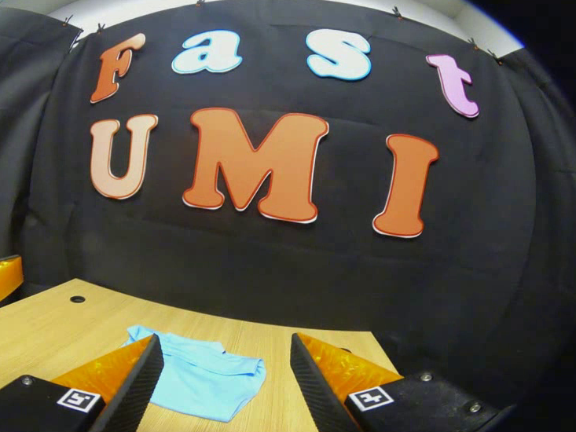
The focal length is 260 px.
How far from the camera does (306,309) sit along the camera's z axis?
0.68m

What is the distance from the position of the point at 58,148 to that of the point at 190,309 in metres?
0.76

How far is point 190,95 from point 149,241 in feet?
1.63

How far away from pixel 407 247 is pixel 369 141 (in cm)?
32.8

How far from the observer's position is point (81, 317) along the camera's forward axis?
43.9cm

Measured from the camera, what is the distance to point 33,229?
516 millimetres

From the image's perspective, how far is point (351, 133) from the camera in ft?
1.96

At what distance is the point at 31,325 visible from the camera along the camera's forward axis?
0.982 ft

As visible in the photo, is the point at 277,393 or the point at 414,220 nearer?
the point at 277,393

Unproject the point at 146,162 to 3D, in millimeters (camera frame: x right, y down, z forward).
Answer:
(-386, -177, 610)

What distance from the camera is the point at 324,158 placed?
1.987ft

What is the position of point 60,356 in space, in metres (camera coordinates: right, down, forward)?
(-0.426, 0.322, 0.267)

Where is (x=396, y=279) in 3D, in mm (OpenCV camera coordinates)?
(321, 193, 659)

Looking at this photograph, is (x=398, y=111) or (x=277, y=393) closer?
(x=277, y=393)

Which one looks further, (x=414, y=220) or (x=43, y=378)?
(x=414, y=220)

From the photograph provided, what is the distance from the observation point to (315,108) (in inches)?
23.29

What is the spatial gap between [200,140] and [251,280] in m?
0.45

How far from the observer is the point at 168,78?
578 millimetres

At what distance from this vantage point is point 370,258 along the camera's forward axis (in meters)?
0.65

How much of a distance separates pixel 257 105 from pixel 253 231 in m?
0.37

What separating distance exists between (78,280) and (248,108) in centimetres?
88.0
